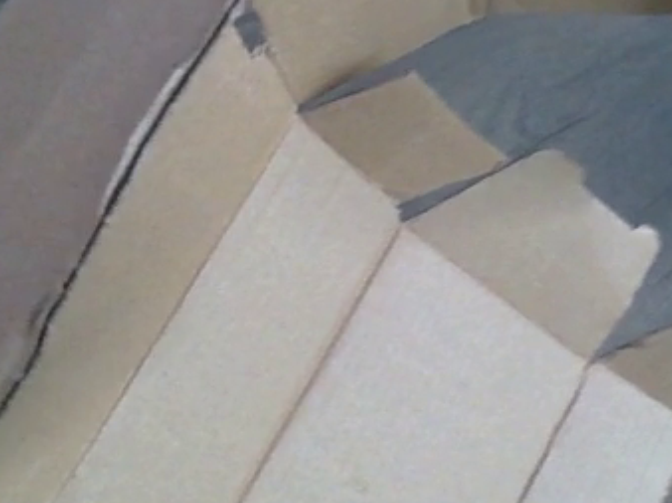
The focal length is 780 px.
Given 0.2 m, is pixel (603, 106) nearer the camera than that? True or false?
false
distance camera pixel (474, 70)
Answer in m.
~0.363 m
